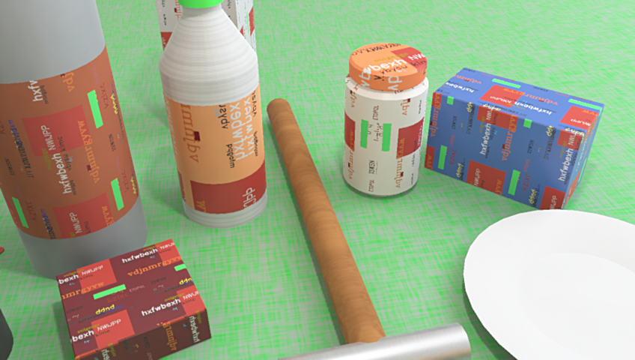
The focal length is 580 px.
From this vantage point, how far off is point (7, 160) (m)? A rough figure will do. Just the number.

0.36

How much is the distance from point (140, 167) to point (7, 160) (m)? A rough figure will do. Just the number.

0.18

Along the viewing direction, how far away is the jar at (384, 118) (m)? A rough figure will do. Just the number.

0.44

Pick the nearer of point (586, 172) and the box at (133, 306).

box at (133, 306)

